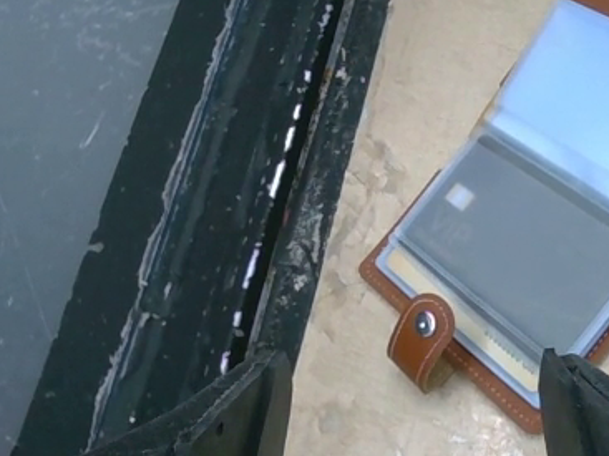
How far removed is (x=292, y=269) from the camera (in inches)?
13.29

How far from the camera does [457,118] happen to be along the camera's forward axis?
313 mm

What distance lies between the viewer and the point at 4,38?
0.535 metres

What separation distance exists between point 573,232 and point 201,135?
8.37 inches

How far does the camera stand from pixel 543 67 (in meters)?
0.279

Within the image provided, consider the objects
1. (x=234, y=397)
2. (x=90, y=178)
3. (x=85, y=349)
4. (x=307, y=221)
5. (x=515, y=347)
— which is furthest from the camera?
(x=90, y=178)

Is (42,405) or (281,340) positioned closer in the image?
(281,340)

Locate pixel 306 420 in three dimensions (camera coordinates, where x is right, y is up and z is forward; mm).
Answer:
(2, -80, 305)

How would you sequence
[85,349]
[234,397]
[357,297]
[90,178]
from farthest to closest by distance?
[90,178]
[85,349]
[357,297]
[234,397]

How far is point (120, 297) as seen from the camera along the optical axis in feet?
1.249

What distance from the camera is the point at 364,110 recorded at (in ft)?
1.135

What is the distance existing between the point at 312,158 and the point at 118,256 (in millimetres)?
116

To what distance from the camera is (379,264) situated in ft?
0.992

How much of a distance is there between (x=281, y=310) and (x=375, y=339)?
2.10 inches

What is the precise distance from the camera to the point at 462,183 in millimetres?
287

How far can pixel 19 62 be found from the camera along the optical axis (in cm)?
51.4

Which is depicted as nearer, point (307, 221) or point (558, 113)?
point (558, 113)

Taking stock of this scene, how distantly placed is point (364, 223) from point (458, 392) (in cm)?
8.9

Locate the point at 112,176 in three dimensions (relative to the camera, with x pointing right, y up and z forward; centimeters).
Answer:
(-10.3, 2.8, 41.8)

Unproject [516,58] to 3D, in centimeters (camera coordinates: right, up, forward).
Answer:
(9.4, 7.5, 30.6)

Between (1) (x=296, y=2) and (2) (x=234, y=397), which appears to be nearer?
(2) (x=234, y=397)

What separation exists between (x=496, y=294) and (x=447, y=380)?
40 millimetres

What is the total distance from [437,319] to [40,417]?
22.6 cm
